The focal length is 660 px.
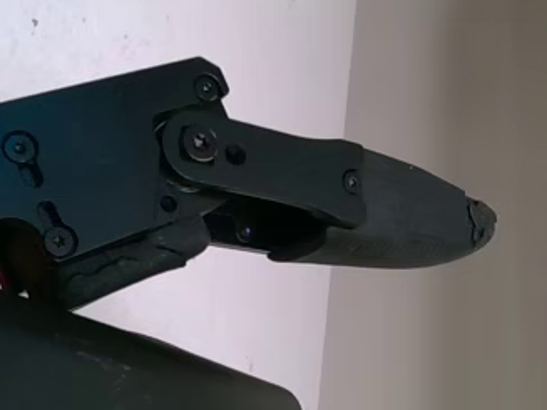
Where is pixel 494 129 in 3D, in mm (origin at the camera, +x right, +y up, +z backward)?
(300, 102, -913)

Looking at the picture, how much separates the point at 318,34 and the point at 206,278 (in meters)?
0.38

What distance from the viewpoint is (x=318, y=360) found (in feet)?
2.18

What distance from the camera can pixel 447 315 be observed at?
813mm

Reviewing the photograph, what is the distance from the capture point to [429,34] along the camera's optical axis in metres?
0.98

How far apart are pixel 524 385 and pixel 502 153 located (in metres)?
0.31

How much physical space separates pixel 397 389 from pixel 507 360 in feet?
0.43

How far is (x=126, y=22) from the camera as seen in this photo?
34.2cm

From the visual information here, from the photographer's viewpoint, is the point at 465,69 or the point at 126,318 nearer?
the point at 126,318

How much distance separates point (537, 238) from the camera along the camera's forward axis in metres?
0.84

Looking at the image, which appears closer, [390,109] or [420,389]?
[420,389]

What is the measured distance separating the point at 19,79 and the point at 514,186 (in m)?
0.74

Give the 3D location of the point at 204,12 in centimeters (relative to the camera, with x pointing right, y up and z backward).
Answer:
(-4.5, 12.6, -43.6)

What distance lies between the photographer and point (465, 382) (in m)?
0.77

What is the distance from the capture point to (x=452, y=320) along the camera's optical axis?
809 millimetres

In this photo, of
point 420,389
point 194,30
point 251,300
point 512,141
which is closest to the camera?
point 194,30

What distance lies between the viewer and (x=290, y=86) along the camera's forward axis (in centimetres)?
60.9

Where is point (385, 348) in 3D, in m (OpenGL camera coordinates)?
(0.137, -0.177, -0.807)

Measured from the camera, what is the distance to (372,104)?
0.95m

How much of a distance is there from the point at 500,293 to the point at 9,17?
0.70 meters

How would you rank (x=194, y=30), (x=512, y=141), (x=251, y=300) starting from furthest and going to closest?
(x=512, y=141), (x=251, y=300), (x=194, y=30)

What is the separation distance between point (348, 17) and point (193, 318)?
561 mm

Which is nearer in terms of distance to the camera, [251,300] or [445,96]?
[251,300]
